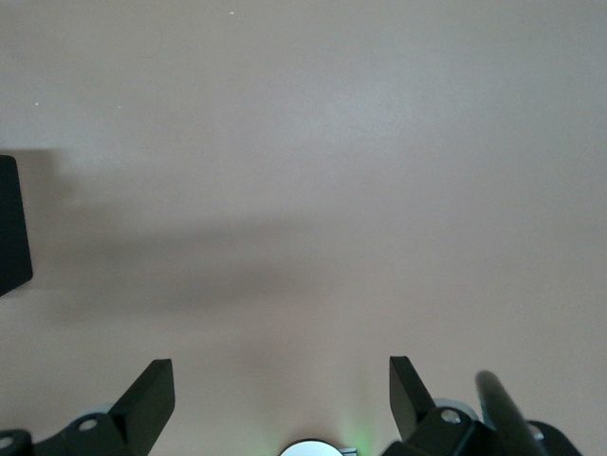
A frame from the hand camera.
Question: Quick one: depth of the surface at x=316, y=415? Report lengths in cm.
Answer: It's roughly 70.8 cm from the lens.

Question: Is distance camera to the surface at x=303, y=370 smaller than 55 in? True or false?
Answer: true

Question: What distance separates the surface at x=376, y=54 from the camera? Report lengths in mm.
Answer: Roughly 586 mm from the viewpoint.

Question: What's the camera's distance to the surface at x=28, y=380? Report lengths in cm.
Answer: About 69.8 cm.

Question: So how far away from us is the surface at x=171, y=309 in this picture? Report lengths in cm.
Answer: Roughly 67.0 cm.

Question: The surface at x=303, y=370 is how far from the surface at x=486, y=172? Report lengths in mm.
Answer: approx 482 mm

